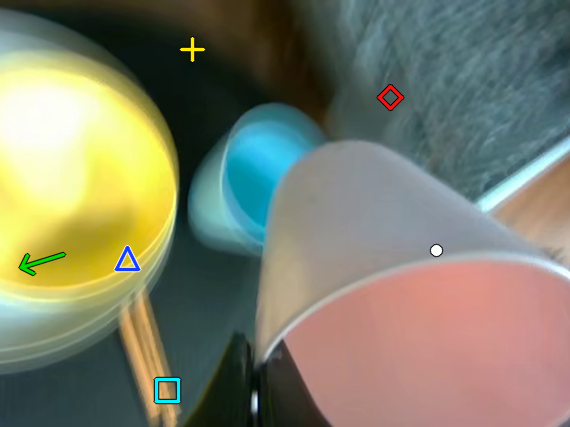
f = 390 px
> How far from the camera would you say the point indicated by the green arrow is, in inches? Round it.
It's roughly 8in from the lens.
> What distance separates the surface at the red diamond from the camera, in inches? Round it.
Close to 13in.
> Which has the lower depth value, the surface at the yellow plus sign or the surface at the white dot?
The surface at the white dot, I think.
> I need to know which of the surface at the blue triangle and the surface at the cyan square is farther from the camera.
The surface at the cyan square.
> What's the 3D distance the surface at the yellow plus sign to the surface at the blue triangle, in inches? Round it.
Straight line: 7in.
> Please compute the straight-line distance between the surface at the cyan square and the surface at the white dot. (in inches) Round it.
About 10in apart.
